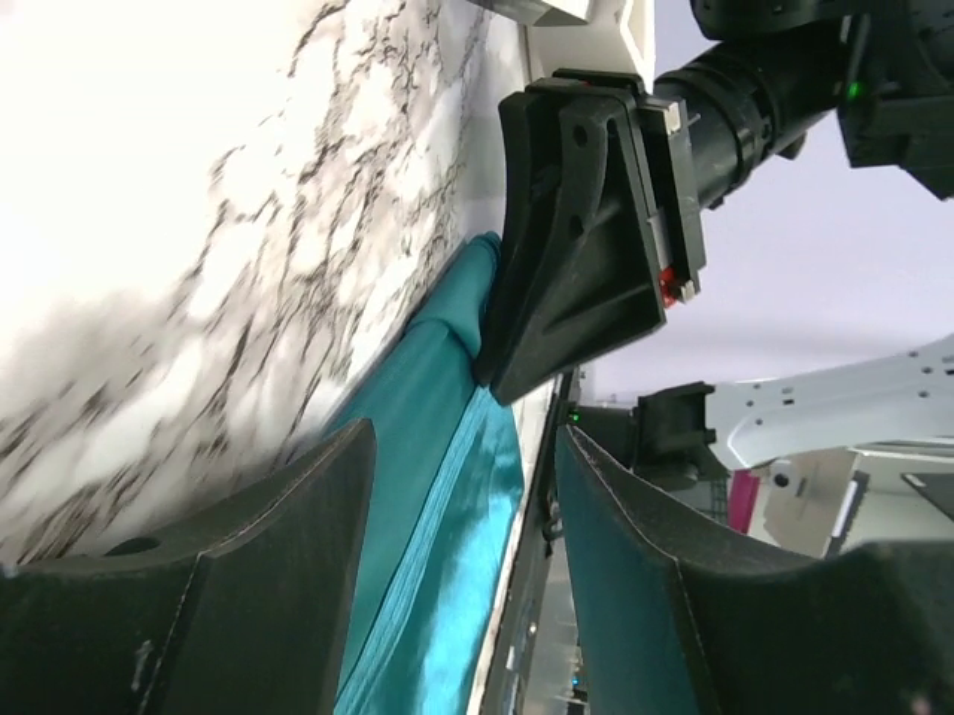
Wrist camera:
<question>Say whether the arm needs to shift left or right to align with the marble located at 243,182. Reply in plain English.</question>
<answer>Left for the marble located at 243,182.</answer>
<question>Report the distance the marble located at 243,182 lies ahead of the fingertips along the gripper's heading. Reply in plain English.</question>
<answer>Roughly 2.0 cm.</answer>
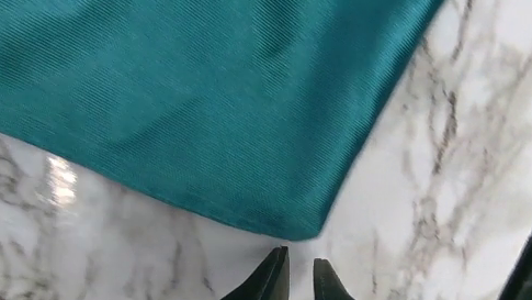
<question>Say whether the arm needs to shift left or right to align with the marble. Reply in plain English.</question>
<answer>Left for the marble.</answer>
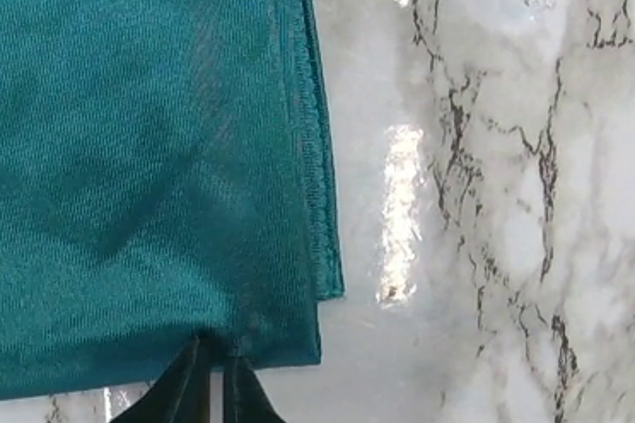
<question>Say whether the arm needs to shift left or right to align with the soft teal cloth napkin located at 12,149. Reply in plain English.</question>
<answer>Left for the soft teal cloth napkin.</answer>
